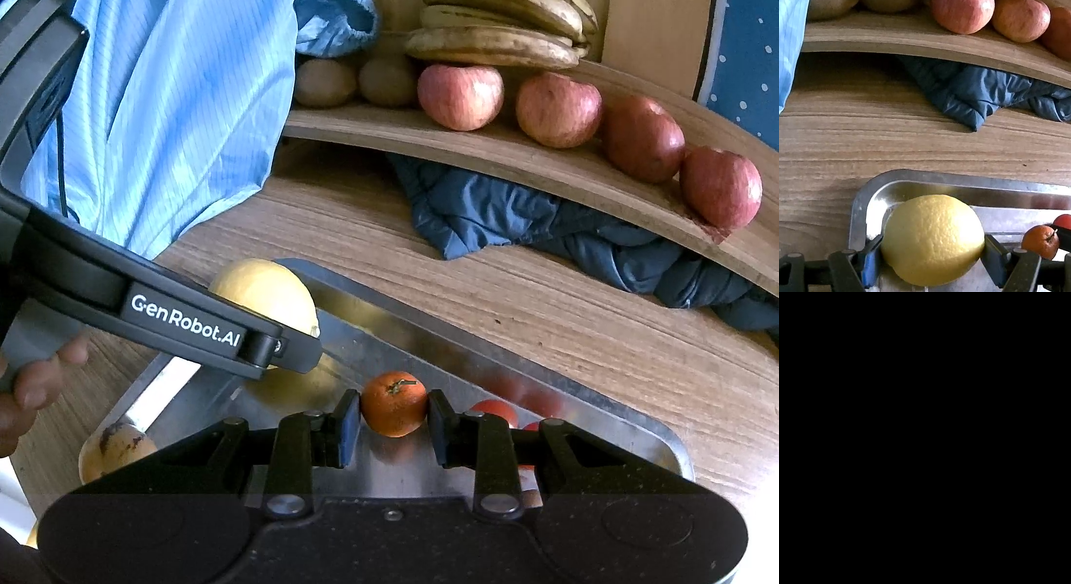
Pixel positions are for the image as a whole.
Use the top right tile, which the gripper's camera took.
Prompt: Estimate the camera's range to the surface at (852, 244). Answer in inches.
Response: 6 inches

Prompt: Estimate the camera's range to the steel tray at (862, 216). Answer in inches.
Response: 6 inches

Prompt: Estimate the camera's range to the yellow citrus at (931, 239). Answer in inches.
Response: 4 inches

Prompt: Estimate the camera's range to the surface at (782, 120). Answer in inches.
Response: 8 inches

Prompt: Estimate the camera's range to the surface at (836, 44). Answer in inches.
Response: 8 inches

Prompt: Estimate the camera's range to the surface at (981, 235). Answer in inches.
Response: 5 inches

